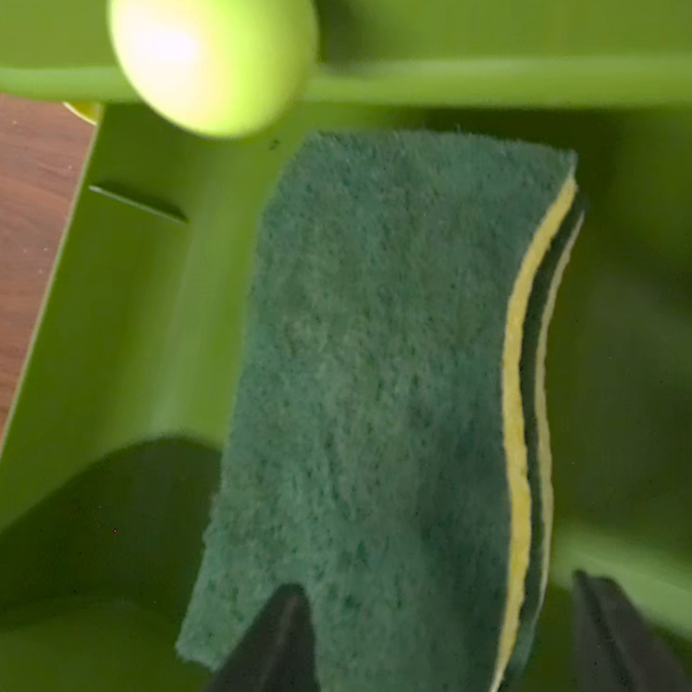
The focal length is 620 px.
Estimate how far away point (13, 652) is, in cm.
15.4
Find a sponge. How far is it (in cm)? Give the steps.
Pixel: (371, 399)
Opposite edges: (230, 417), (550, 479)
Size in the image = sqrt((550 - 230)^2 + (479 - 417)^2) = 326 px
Real size ≈ 7.2 cm
Depth = focal length * real size / size in the image = 620 * 7.2 / 326 = 13.7 cm
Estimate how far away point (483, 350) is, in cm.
12.7
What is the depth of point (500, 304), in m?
0.128
